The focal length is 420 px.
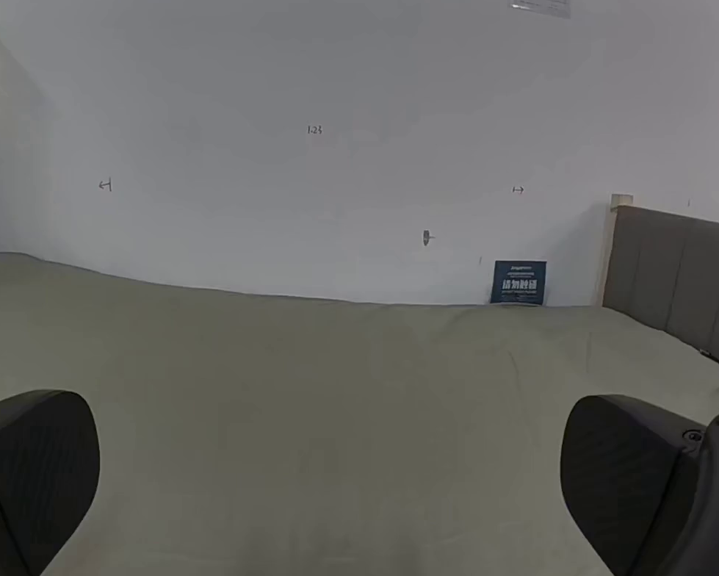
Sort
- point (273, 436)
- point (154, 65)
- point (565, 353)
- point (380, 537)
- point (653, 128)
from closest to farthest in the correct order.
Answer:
point (380, 537)
point (273, 436)
point (565, 353)
point (154, 65)
point (653, 128)

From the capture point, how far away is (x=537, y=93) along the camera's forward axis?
1.066 metres

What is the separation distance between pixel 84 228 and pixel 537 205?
54.83 inches

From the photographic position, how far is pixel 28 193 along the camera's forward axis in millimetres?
1061

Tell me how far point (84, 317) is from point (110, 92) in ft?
2.247

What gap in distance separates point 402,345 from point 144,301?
0.628 metres

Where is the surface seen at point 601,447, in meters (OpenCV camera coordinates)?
(0.053, 0.038, 0.081)

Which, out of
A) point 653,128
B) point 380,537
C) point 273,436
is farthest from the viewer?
point 653,128

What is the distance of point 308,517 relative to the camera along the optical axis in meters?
0.421

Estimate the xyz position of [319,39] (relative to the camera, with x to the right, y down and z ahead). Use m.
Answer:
(-0.107, -0.670, 0.989)

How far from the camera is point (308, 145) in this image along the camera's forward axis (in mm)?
1075

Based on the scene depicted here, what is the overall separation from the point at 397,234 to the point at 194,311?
58.1 cm

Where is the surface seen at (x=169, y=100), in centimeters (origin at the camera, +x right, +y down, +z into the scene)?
(-54.3, -51.2, 101.0)

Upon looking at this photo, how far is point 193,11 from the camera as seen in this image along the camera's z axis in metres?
0.935

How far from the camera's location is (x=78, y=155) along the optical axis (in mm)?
1038

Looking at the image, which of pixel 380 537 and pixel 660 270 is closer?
pixel 380 537

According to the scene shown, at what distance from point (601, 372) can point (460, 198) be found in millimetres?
621

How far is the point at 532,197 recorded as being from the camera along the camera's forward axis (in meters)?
1.153

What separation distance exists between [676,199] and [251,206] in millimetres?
1425

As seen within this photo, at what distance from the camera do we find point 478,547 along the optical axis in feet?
1.272

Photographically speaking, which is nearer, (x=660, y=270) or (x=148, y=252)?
(x=660, y=270)

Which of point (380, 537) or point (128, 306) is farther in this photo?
point (128, 306)

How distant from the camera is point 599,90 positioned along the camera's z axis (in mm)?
1069
